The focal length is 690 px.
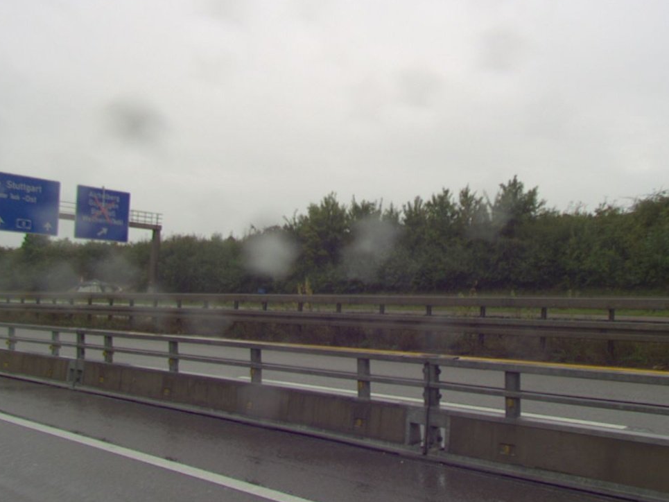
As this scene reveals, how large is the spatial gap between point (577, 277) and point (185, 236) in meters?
47.0

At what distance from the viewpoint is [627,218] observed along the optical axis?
1488 inches

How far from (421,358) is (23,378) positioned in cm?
683

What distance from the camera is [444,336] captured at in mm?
15227

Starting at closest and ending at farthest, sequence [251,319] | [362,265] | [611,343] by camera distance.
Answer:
[611,343], [251,319], [362,265]

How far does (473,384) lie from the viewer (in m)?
9.57

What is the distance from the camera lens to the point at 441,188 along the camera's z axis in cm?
4691

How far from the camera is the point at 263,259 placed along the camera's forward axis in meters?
56.7

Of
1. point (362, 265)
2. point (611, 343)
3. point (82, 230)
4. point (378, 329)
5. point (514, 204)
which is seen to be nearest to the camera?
point (611, 343)

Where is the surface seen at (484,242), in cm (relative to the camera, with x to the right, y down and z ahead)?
(919, -51, 4241)

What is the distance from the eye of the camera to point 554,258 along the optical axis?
38.8m

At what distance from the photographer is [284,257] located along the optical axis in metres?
54.2

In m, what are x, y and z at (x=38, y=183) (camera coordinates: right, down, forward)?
(-22.98, -5.10, 54.05)

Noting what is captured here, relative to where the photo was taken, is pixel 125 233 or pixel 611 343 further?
pixel 125 233

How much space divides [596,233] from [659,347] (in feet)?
92.4

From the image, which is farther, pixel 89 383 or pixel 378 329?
pixel 378 329

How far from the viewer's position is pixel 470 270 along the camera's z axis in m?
42.1

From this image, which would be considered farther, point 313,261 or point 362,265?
point 313,261

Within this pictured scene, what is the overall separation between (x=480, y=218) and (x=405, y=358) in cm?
3282

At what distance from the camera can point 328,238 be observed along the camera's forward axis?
51.7 meters

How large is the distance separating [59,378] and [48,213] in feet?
160

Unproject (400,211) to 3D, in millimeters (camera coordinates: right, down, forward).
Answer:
(4817, -2786, 50762)

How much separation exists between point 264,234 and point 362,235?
11.8 meters
